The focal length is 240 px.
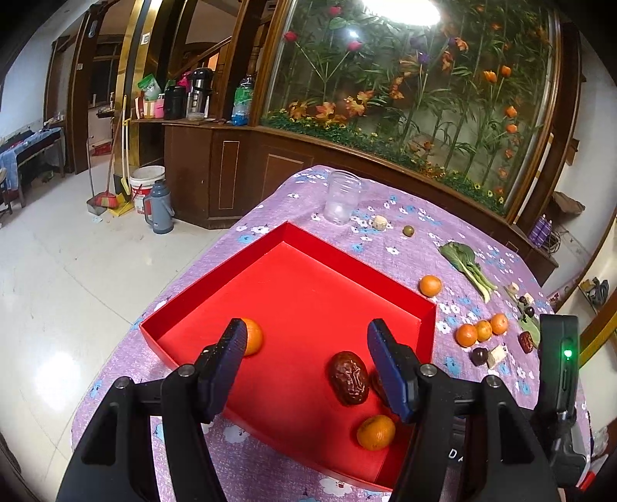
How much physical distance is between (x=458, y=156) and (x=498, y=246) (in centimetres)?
82.0

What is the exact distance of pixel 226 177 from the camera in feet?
4.578

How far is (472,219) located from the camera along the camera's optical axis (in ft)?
4.018

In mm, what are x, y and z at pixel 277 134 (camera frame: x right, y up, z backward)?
(-175, 727, -1226)

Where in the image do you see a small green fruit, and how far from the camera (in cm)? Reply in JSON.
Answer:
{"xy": [408, 231], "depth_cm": 47.5}

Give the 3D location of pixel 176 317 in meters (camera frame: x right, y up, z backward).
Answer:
(-0.120, -0.053, -0.190)

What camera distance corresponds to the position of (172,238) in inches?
55.55

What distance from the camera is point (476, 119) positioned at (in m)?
0.972

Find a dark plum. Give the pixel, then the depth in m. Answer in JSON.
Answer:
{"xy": [479, 356], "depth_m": 0.236}

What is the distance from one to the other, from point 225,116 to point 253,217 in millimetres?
1257

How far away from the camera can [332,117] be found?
1175 millimetres

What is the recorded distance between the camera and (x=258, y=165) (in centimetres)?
137.9

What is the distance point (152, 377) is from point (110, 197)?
2073 millimetres

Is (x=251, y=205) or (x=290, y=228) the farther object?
(x=251, y=205)

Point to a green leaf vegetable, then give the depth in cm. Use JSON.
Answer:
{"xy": [467, 270], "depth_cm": 43.5}

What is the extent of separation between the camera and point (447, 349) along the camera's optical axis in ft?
0.843

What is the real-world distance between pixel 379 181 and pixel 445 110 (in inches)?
25.00

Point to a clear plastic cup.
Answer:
(343, 196)

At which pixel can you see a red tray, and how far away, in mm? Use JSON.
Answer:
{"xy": [293, 231], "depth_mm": 324}

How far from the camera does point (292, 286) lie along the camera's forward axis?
28.5 centimetres

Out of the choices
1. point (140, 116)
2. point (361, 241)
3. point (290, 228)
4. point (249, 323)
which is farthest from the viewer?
point (140, 116)

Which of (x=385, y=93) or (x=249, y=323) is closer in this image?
(x=249, y=323)
